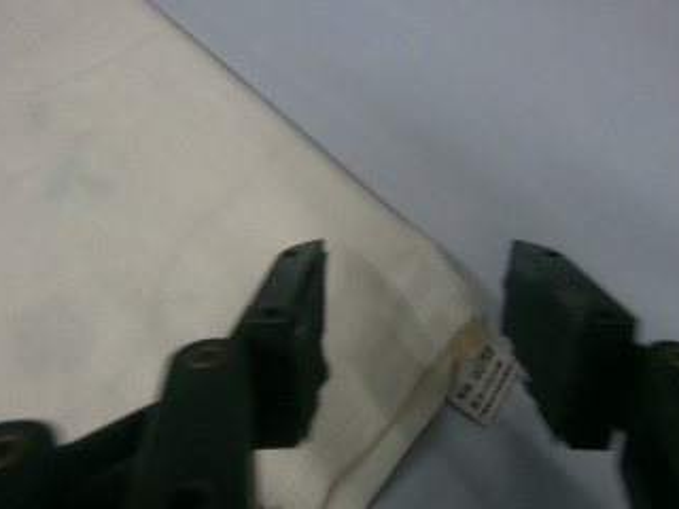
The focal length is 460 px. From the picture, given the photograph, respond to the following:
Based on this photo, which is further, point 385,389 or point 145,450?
point 385,389

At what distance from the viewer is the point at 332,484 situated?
0.366ft

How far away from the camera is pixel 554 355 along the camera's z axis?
7.3 cm

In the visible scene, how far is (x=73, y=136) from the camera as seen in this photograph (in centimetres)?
16.4

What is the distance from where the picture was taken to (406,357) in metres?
0.121

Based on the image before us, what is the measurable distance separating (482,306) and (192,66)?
13.3 centimetres

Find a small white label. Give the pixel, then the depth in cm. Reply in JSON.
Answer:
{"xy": [484, 387], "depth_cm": 11.6}

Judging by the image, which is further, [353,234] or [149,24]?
[149,24]

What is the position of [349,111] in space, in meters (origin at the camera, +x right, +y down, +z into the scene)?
(0.003, -0.048, 0.155)

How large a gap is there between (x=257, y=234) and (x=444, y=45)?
0.095m

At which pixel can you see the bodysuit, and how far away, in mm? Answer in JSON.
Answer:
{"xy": [132, 213], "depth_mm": 149}

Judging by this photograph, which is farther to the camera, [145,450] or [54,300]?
[54,300]

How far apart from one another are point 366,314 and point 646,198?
0.090 m

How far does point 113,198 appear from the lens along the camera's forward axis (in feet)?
0.497

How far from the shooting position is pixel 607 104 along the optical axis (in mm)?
145

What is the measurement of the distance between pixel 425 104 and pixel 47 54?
145 millimetres

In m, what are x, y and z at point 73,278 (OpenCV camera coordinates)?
(-0.079, 0.007, 0.142)

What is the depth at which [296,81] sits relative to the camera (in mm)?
162

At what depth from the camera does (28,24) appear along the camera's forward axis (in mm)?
190
